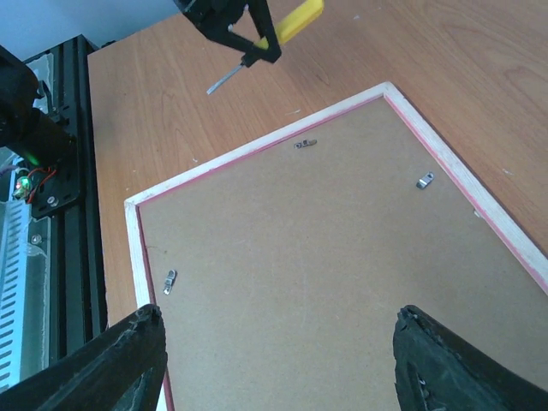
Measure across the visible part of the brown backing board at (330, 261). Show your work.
Real span ≈ 32.4 cm
Edges: (153, 286), (498, 239)
Apparent span = √((498 − 153)² + (286 − 239)²) = 348 px
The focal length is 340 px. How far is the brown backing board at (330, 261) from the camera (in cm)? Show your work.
Depth = focal length × real span / apparent span = 340 × 32.4 / 348 = 31.7 cm
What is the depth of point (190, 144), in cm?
42.9
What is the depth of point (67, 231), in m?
0.41
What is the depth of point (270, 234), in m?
0.34
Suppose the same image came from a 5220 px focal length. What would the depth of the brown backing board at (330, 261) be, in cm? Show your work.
Depth = focal length × real span / apparent span = 5220 × 32.4 / 348 = 486.0 cm
